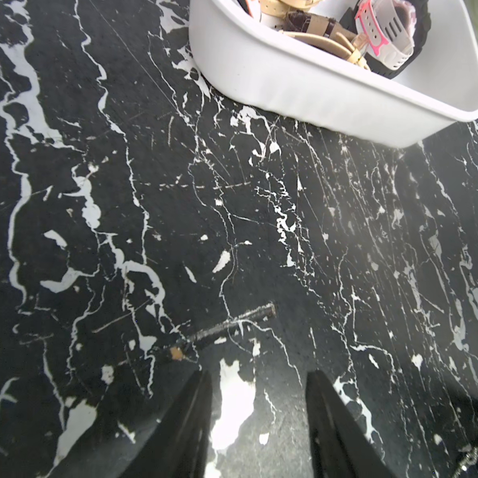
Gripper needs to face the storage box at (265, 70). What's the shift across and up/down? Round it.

0.00 m right / 0.10 m up

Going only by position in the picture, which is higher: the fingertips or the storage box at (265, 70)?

The storage box at (265, 70)

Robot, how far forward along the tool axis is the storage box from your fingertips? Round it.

Approximately 0.13 m

